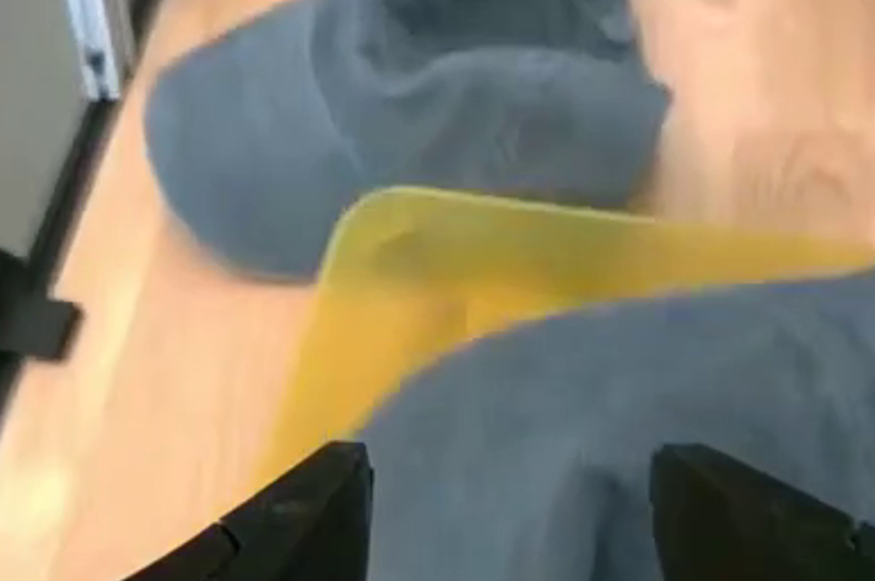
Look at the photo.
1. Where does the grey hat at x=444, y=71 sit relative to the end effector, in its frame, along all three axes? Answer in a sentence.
Go 0.009 metres to the left, 0.052 metres up and 0.190 metres forward.
